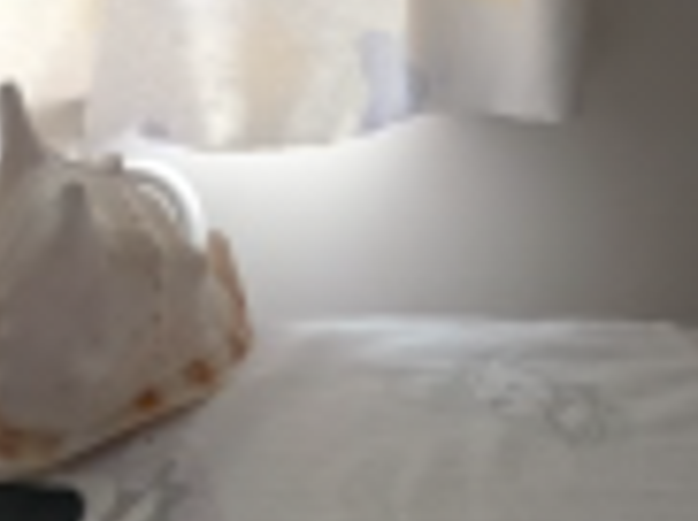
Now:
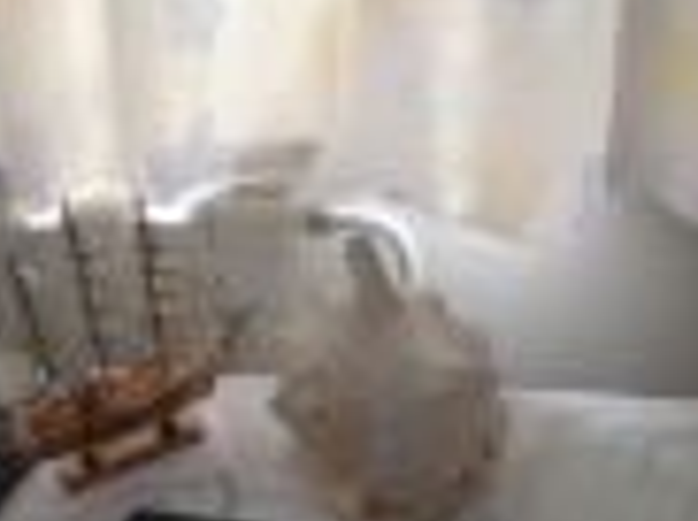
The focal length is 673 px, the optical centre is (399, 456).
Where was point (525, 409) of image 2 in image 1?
[285, 335]
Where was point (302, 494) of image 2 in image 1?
out of view
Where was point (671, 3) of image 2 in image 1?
out of view
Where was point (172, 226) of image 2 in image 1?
out of view
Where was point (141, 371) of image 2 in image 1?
out of view
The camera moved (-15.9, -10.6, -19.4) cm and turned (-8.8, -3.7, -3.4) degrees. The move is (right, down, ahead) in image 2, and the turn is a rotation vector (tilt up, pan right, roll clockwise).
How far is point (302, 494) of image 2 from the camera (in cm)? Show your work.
In image 1: out of view, so can't triangulate
Estimated depth ≈ 52.6 cm
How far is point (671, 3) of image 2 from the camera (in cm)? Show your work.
In image 1: out of view, so can't triangulate
Estimated depth ≈ 54.1 cm
